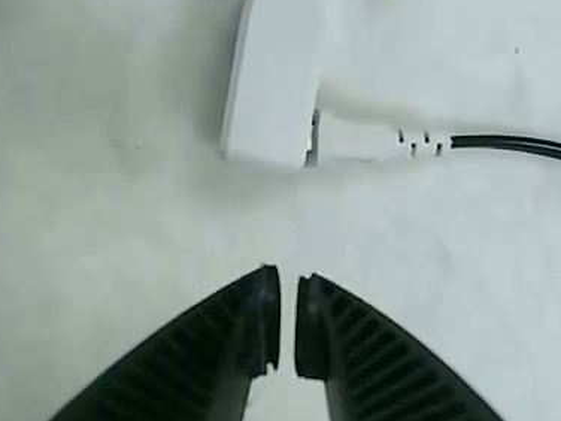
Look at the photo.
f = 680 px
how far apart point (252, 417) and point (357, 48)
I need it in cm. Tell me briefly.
Point (252, 417) and point (357, 48) sit about 11.9 centimeters from each other.
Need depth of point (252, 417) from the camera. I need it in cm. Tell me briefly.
Seen from the camera, point (252, 417) lies at a depth of 21.7 centimeters.
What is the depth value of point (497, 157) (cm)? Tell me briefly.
From where the picture was taken, point (497, 157) is about 18.9 centimeters away.
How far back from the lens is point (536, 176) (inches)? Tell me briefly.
Point (536, 176) lies at roughly 7.4 inches from the camera.
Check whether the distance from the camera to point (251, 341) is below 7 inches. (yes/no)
yes
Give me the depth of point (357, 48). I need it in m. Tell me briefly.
The camera sees point (357, 48) at a depth of 0.185 meters.
